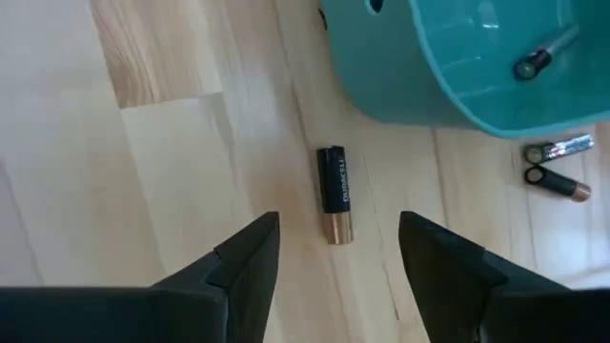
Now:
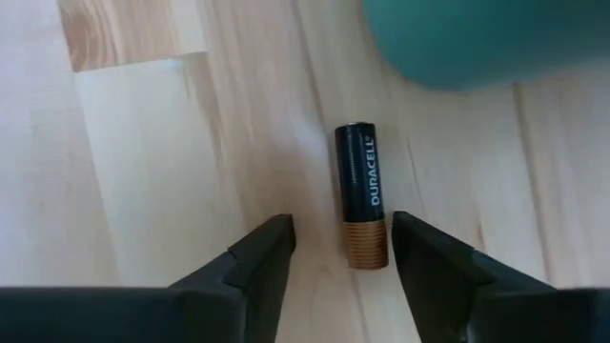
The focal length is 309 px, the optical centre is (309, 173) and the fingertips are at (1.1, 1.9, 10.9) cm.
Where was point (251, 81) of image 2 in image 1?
[255, 114]
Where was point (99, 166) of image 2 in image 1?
[142, 176]
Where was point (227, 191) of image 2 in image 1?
[240, 193]
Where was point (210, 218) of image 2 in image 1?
[229, 212]
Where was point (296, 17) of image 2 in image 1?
[287, 69]
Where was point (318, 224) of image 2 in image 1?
[304, 216]
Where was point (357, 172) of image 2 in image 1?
[333, 180]
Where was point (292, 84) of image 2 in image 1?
[285, 117]
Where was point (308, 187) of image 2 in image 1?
[297, 189]
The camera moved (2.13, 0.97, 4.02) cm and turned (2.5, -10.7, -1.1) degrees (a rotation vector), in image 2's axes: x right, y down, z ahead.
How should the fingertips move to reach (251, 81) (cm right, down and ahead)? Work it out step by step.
Match in image 1: (255, 114)
Lens distortion: small
Corrected for the turn = (255, 114) rotated by (-2.5, 10.7, 1.1) degrees = (314, 128)
Parallax in x = 314 - 251 = 63 px
Pixels from centre = 314 - 309 = 5 px
Depth = (focal length * move right - pixels from centre * move ahead) / parallax = (309 * 2.13 - 5 * 4.02) / 63 = (658.17 - 20.1) / 63 = 638.07 / 63 = 10.1 cm
Right of the camera = (x - centre x) * depth / focal length = (251 - 309) * 10.1 / 309 = -1.9 cm
Down from the camera = (y - centre y) * depth / focal length = (81 - 173) * 10.1 / 309 = -3.0 cm
From the fingertips = (right, down, depth) - fingertips = (-1.9, -3.0, 10.1) - (1.1, 1.9, 10.9) = (-3.0, -4.9, -0.8) cm
Would closing now pinch that exact spot? no
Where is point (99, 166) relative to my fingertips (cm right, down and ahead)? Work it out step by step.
Match in image 1: (142, 176)
Lens distortion: small
Corrected for the turn = (142, 176) rotated by (-2.5, 10.7, 1.1) degrees = (210, 186)
Parallax in x = 210 - 99 = 111 px
Pixels from centre = 210 - 309 = -99 px
Depth = (focal length * move right - pixels from centre * move ahead) / parallax = (309 * 2.13 - (-99) * 4.02) / 111 = (658.17 - (-397.98)) / 111 = 1056.15 / 111 = 9.5 cm
Right of the camera = (x - centre x) * depth / focal length = (99 - 309) * 9.5 / 309 = -6.5 cm
Down from the camera = (y - centre y) * depth / focal length = (166 - 173) * 9.5 / 309 = -0.2 cm
From the fingertips = (right, down, depth) - fingertips = (-6.5, -0.2, 9.5) - (1.1, 1.9, 10.9) = (-7.6, -2.1, -1.4) cm
Would closing now pinch that exact spot? no
